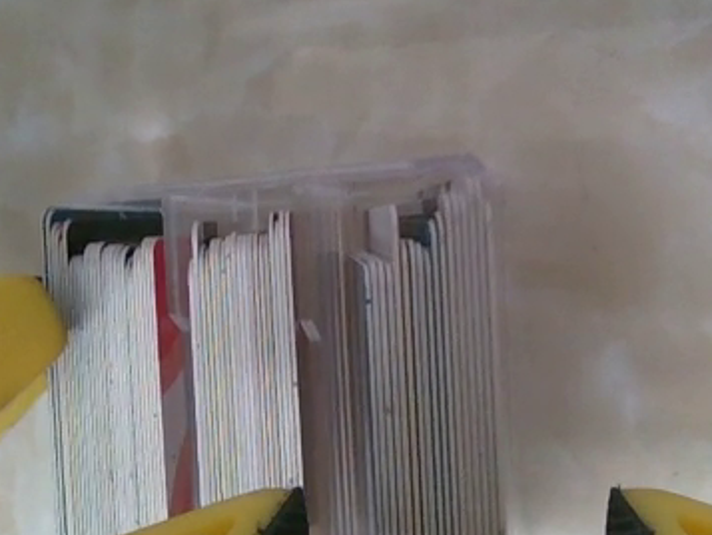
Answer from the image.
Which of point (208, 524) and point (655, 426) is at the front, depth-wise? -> point (208, 524)
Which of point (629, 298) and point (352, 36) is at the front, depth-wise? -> point (629, 298)
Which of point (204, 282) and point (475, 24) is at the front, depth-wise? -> point (204, 282)
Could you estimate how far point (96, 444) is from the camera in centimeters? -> 14.9
